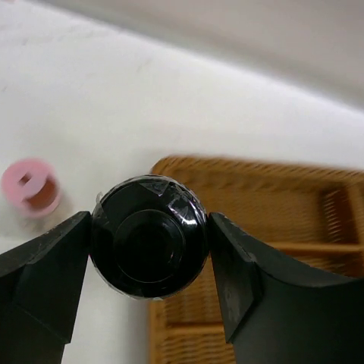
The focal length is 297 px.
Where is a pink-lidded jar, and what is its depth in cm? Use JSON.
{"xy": [32, 187], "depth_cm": 25.8}
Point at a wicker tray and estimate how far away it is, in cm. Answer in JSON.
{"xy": [286, 197], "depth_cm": 42.4}
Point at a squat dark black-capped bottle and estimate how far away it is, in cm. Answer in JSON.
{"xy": [149, 236], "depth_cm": 13.3}
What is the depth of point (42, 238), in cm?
10.7
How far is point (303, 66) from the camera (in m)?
0.508
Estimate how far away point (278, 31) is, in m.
0.461
